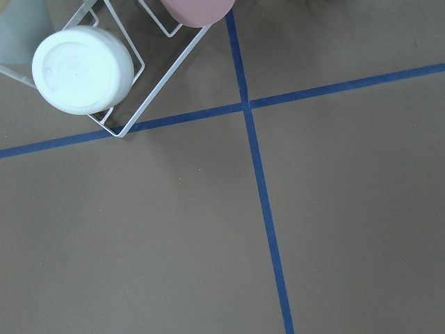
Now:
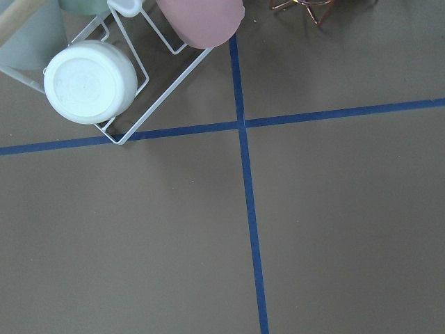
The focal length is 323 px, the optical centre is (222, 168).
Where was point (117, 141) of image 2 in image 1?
[117, 134]
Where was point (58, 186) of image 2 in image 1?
[61, 186]
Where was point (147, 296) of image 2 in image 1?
[162, 291]
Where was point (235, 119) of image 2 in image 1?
[239, 100]
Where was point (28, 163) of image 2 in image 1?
[27, 165]
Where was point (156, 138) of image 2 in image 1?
[157, 127]
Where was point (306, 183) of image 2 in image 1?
[318, 162]
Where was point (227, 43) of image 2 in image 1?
[224, 20]
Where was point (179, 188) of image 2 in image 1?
[186, 178]
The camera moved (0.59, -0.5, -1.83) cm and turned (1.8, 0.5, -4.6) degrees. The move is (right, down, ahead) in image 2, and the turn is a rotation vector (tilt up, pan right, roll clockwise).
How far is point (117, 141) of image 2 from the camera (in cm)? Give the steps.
Match in image 1: (117, 134)
Lens distortion: small
With the camera's turn undone = (117, 134) rotated by (-1.8, -0.5, 4.6) degrees = (117, 136)
Shift in y = 136 − 141 = -5 px, too small to triangulate
Depth by eye ≈ 39.9 cm
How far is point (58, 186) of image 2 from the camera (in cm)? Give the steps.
Match in image 1: (61, 186)
Lens distortion: small
With the camera's turn undone = (61, 186) rotated by (-1.8, -0.5, 4.6) degrees = (56, 183)
Shift in y = 183 − 186 = -3 px, too small to triangulate
Depth by eye ≈ 39.9 cm
